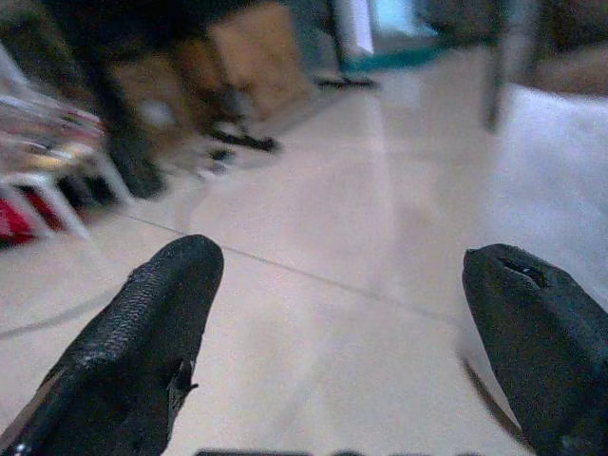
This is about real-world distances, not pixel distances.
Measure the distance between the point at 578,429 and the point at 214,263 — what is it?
3.24 inches

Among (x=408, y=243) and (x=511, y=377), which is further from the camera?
(x=408, y=243)

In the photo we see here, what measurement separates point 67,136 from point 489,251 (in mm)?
1316

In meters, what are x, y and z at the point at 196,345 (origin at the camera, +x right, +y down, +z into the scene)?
(-0.024, 0.025, 0.082)

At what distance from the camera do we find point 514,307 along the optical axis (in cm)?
7.9

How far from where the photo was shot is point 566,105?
40.0 cm

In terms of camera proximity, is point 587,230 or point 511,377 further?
point 587,230

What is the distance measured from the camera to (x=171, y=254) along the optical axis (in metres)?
0.082

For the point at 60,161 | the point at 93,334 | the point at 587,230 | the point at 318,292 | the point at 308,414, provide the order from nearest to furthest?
the point at 93,334 < the point at 587,230 < the point at 308,414 < the point at 318,292 < the point at 60,161

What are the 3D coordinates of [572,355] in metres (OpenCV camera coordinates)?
(0.043, 0.021, 0.064)

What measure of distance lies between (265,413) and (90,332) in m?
0.653

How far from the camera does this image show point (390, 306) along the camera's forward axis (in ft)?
2.494

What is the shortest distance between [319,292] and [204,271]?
74.8 cm

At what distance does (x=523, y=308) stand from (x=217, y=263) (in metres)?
0.073

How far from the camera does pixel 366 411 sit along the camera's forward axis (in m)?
0.609

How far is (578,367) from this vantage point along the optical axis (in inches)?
2.48

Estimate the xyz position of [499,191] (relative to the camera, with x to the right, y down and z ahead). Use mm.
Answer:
(215, -40, 444)

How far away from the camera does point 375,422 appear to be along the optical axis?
23.30 inches

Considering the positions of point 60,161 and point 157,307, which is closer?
point 157,307

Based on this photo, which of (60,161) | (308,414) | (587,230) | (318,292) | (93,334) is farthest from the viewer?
(60,161)

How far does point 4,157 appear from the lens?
108.3 cm

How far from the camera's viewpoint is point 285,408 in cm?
64.5

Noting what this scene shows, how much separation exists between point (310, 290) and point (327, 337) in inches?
4.99
